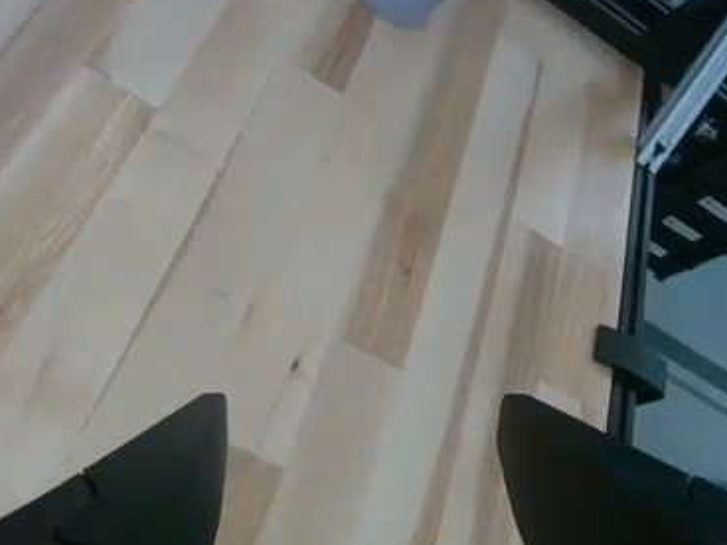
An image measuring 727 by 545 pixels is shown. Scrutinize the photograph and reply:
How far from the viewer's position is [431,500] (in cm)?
32.4

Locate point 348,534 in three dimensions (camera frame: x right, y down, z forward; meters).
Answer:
(-0.007, 0.124, 0.297)

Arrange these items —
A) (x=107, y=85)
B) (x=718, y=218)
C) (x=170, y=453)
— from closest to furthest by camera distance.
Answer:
(x=170, y=453) < (x=107, y=85) < (x=718, y=218)

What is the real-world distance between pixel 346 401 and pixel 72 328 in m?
0.136

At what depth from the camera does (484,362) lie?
374mm

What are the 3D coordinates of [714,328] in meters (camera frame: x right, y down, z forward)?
(0.999, 0.164, 1.888)

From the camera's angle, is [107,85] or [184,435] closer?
[184,435]

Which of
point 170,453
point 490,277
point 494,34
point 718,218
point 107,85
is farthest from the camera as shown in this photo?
point 718,218

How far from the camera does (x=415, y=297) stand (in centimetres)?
37.0

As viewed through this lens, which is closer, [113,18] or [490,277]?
[113,18]

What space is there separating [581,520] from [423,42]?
42.5 cm

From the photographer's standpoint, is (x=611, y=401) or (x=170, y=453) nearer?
(x=170, y=453)

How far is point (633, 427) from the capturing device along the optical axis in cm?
40.8

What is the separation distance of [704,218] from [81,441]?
63.8 cm

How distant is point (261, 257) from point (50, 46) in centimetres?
15.5

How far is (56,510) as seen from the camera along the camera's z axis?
0.061m

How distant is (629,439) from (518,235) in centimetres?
14.4

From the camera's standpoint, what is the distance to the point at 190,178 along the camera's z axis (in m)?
0.332

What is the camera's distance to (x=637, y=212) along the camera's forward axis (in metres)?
0.496

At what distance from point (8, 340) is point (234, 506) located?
121mm

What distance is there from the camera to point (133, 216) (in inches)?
12.17

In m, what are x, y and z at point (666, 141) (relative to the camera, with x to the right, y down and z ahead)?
(0.237, -0.103, 0.525)

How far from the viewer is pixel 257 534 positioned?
0.277 meters
